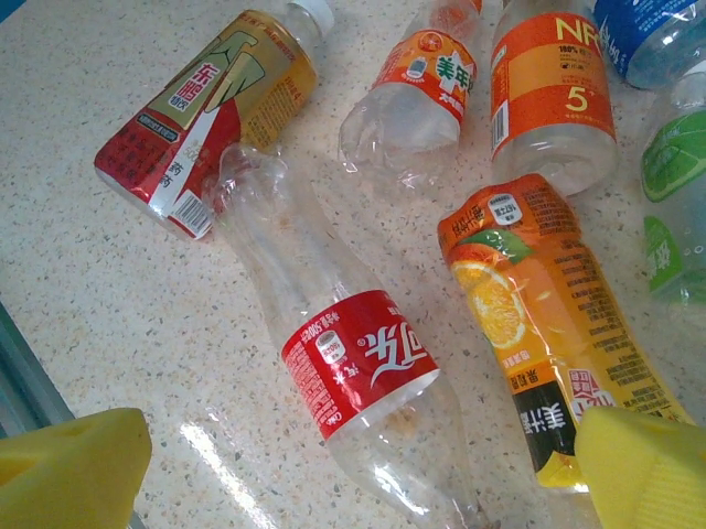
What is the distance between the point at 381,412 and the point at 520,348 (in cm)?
6.2

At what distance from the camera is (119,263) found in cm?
29.9

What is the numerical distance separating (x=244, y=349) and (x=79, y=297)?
0.441 feet

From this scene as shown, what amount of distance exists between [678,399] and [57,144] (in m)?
0.460

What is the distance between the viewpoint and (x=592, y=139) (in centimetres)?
19.4

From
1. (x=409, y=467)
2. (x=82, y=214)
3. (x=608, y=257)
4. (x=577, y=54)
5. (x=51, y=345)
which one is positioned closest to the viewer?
(x=409, y=467)

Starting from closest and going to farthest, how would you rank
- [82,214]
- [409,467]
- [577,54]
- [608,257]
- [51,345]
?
1. [409,467]
2. [577,54]
3. [608,257]
4. [51,345]
5. [82,214]

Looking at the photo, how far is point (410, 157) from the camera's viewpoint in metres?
0.226

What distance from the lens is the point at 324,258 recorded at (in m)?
0.210

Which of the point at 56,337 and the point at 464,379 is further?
the point at 56,337

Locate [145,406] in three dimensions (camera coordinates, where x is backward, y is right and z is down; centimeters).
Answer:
(-25.9, -12.6, 8.3)

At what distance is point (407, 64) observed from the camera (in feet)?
0.754

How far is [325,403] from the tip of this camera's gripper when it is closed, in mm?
92

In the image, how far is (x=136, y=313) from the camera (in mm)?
282

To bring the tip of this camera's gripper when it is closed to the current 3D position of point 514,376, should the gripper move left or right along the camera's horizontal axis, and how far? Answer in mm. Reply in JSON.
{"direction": "right", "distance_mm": 65}

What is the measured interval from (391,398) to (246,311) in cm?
12.4

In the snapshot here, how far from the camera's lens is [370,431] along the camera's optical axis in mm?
178

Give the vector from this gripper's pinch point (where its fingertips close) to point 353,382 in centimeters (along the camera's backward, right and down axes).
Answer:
(-8.3, -0.2, 1.2)

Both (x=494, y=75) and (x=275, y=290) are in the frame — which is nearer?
(x=275, y=290)

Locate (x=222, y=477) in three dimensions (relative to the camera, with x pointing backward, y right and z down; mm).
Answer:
(-234, -72, 114)

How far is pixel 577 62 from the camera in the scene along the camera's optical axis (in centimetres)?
20.7

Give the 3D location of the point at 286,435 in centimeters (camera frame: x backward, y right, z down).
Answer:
(-23.4, -3.7, 9.1)

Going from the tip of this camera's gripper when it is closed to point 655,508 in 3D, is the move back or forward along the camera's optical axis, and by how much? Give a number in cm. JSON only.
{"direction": "back", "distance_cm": 2.3}

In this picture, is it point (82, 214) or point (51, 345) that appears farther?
point (82, 214)

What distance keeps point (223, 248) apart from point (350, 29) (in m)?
0.194

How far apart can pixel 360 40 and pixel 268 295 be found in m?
0.219

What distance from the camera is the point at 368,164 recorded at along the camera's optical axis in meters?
0.229
